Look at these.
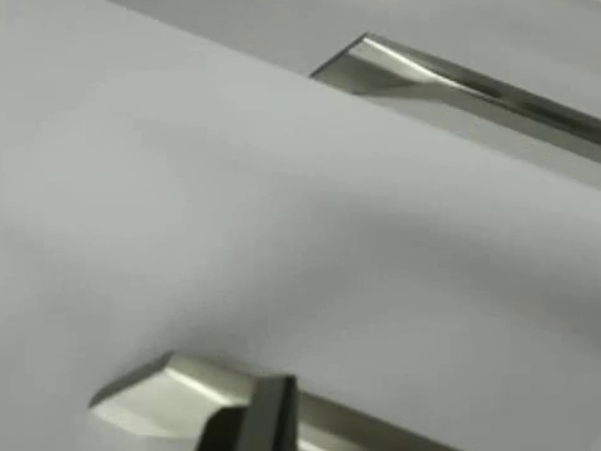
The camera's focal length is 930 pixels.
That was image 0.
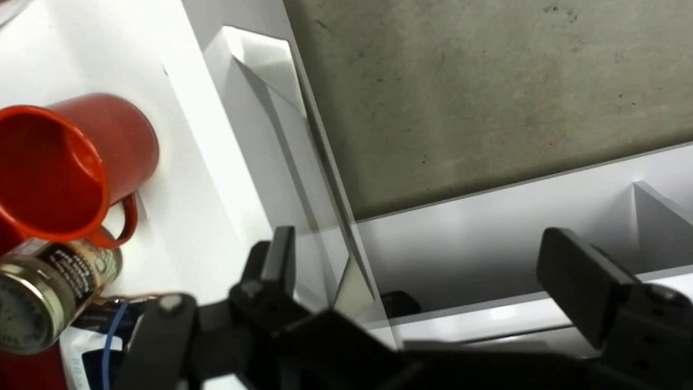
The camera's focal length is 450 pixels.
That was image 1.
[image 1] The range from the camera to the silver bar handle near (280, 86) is 0.22 m.
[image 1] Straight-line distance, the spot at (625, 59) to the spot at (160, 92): 1.20 m.
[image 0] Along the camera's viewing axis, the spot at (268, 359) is 0.26 m out.
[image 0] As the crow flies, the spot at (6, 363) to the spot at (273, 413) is 0.14 m.
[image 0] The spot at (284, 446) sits 0.13 m from the camera.
